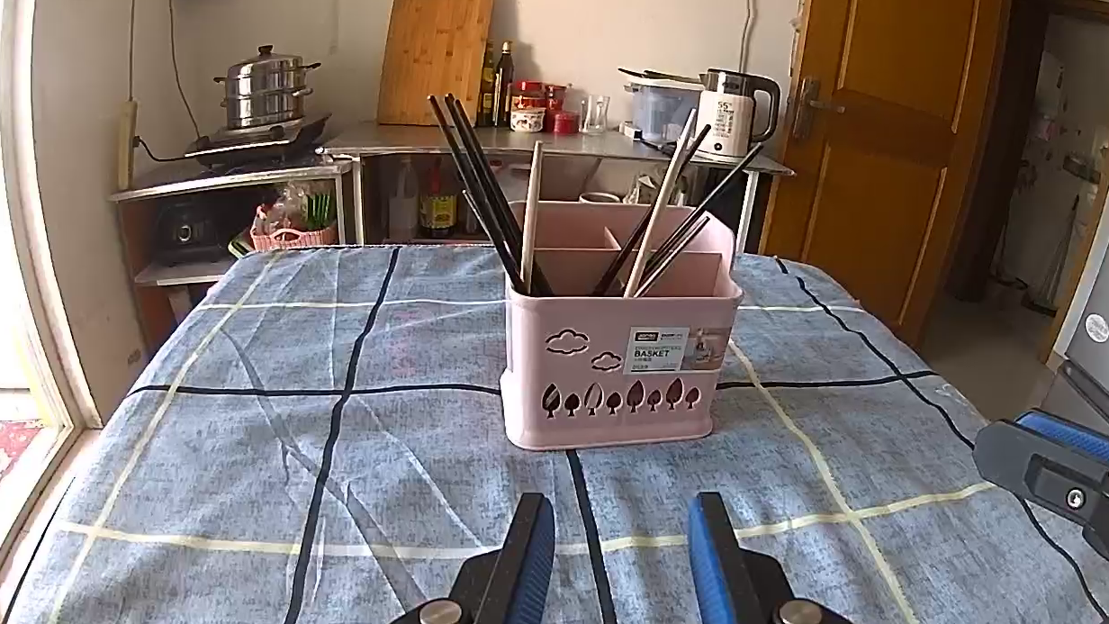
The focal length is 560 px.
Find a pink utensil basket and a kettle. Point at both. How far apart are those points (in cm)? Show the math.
Pink utensil basket: pixel (599, 371), depth ≈ 35.0 cm
Kettle: pixel (724, 107), depth ≈ 126.8 cm
Gap across the image ≈ 70.2 cm
Depth gap = 126.8 - 35.0 = 91.8 cm
Distance = sqrt(gap across the image^2 + depth gap^2) = sqrt(70.2^2 + 91.8^2) = 115.6 cm
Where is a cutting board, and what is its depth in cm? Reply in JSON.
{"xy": [439, 30], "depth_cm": 134.1}
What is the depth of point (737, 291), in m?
0.356
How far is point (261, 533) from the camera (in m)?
0.258
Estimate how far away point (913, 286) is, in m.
1.819
